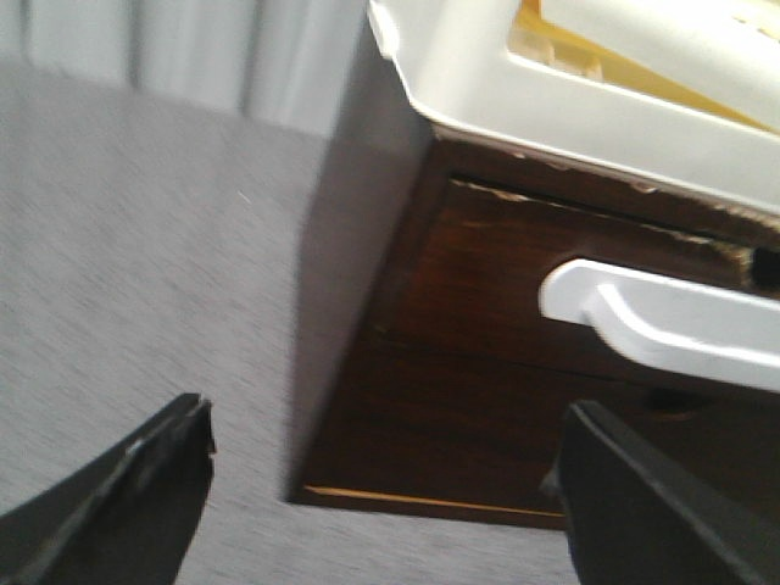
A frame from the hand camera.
gripper approach distance the drawer at (467,301) - 4.9 in.
the drawer at (467,301) horizontal side vs hand - Right.
